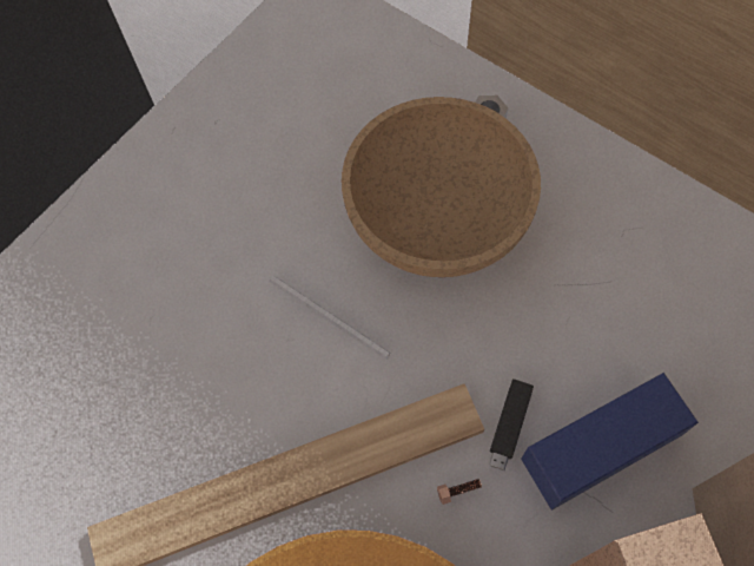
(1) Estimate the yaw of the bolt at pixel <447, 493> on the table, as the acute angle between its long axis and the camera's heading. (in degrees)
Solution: 77
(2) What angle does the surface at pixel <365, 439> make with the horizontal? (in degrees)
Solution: 0
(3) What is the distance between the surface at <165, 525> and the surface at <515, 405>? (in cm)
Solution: 17.8
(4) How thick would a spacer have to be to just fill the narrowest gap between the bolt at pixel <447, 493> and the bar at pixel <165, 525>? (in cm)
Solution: 1.7
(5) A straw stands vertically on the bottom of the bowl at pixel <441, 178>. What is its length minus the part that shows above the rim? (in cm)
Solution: 3.2
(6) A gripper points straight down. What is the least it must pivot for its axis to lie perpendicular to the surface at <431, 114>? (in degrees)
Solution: 80
